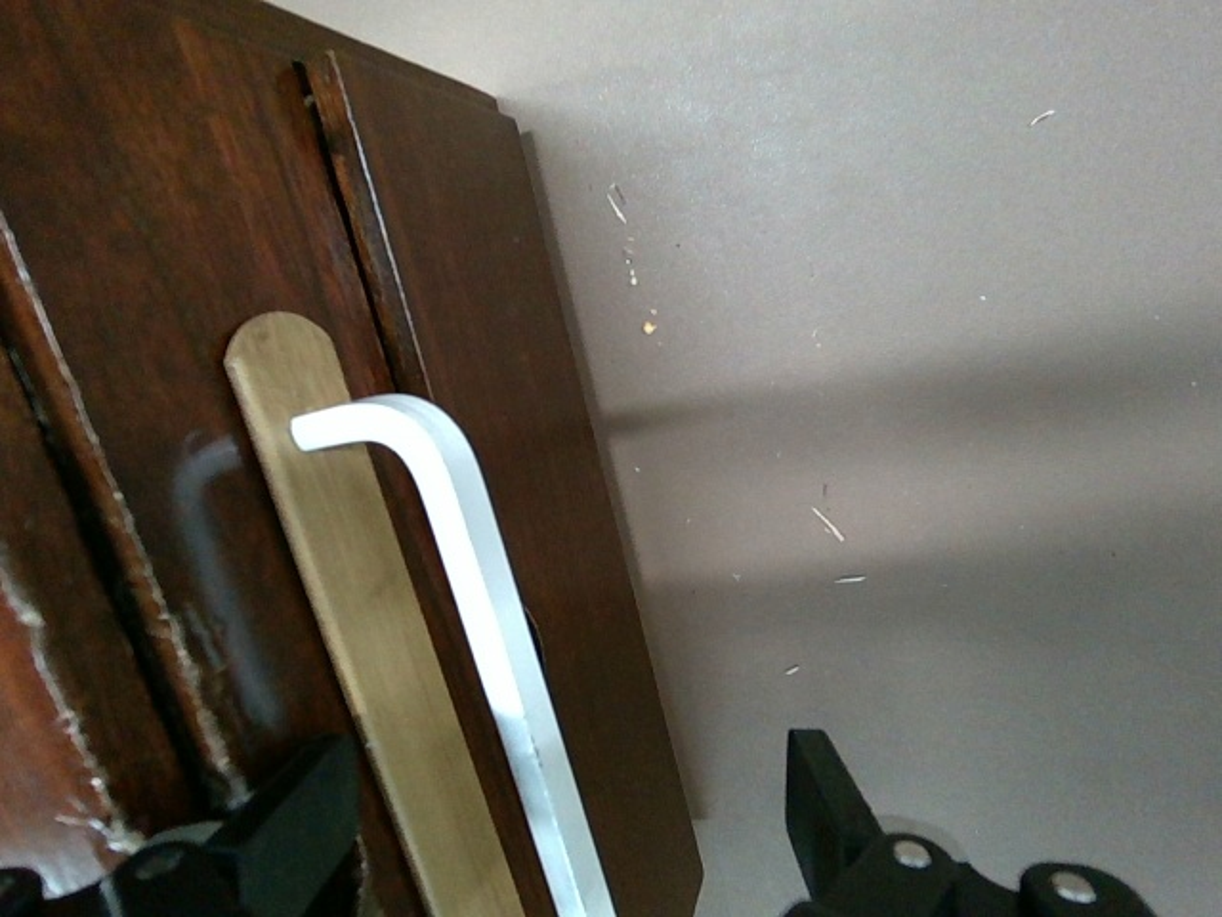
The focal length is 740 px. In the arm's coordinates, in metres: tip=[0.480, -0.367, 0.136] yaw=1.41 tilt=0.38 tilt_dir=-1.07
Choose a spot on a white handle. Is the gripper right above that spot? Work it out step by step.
White handle: at (468, 612)
Spot straight below the gripper: (570, 746)
Gap right in the picture ≈ -0.015 m
Gap up in the picture ≈ 0.040 m
Picture right, in the arm's axes = (cos(yaw), sin(yaw)) = (cos(1.41), sin(1.41)) = (0.160, 0.987)
Picture up, in the arm's axes = (-sin(yaw), cos(yaw)) = (-0.987, 0.160)
Move = gap right * picture right + gap up * picture up = -0.015 * (0.160, 0.987) + 0.040 * (-0.987, 0.160) = (-0.042, -0.008) m
Target = tip + move = (0.480, -0.367) + (-0.042, -0.008) = (0.438, -0.375) m
Distance to move = sqrt((-0.042)^2 + (-0.008)^2) = 0.043 m
Lined up (within 0.02 m)? 0.043 >= 0.02, so no
